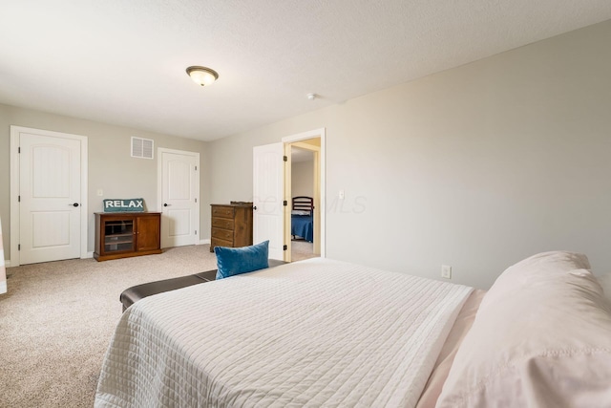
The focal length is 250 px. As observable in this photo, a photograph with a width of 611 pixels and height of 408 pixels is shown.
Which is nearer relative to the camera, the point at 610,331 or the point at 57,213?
the point at 610,331

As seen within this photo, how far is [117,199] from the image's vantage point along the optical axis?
4727 mm

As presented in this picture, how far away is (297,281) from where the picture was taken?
1.62 m

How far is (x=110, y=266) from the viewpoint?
3920 mm

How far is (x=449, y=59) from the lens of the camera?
2400 mm

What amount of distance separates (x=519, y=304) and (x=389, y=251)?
93.5 inches

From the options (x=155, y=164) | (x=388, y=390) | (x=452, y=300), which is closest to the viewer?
(x=388, y=390)

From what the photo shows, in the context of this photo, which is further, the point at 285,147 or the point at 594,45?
the point at 285,147

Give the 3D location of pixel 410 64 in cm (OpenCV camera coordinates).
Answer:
(102, -136, 248)

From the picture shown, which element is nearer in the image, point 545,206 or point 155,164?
point 545,206

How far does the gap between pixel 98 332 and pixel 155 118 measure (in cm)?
335

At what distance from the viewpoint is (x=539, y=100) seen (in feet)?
6.98

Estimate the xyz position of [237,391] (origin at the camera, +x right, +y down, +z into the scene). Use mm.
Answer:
(-190, 520, 707)

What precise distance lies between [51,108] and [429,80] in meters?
5.25

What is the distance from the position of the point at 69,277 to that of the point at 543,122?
551 centimetres

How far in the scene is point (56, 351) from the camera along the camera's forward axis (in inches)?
71.6

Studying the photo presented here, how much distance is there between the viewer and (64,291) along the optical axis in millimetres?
2873

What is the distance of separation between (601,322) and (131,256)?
17.7 feet

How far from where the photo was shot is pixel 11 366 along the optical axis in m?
1.65

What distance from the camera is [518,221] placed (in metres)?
2.22

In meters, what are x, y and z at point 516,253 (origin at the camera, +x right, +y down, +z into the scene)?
(1.86, 0.44, 2.24)

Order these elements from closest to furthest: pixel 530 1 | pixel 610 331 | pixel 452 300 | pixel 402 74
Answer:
1. pixel 610 331
2. pixel 452 300
3. pixel 530 1
4. pixel 402 74

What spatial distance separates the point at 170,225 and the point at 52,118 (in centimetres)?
254
